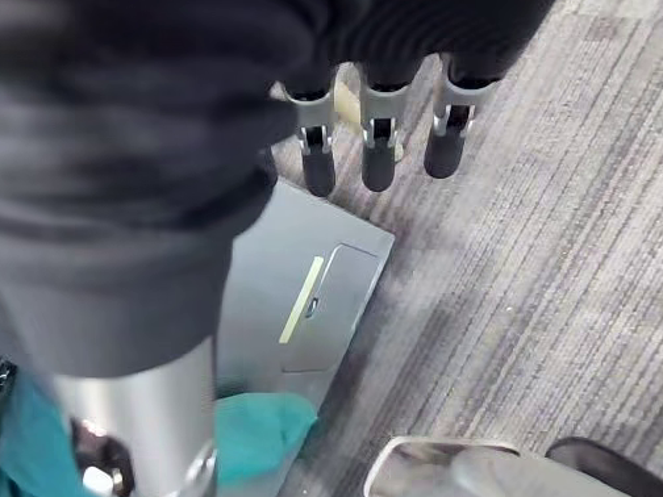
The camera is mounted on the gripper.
If I'm looking through this camera, how far away is the spot at pixel (400, 180) (centimeters)?
Answer:
55.4
If I'm looking through this camera, how far away is the spot at pixel (332, 24) (centimeters)?
Answer:
6.5
If I'm looking through this camera, how far away is the spot at pixel (578, 109) (centimeters)?
Answer:
45.6
If I'm looking through this camera, how far away is the spot at pixel (343, 21) (centimeters)?
Answer:
6.7
If I'm looking through this camera, how far away is the spot at pixel (405, 226) (centimeters)?
Answer:
53.3
If I'm looking through this camera, how far away is the spot at pixel (447, 285) (centimeters)?
Answer:
48.7
How far away does the spot at pixel (282, 345) sit from the point where this was shot (centimeters)?
Answer:
41.3
Say how far the spot at pixel (400, 180) is from the spot at pixel (343, 21). Use centimeters.
Answer:
49.8
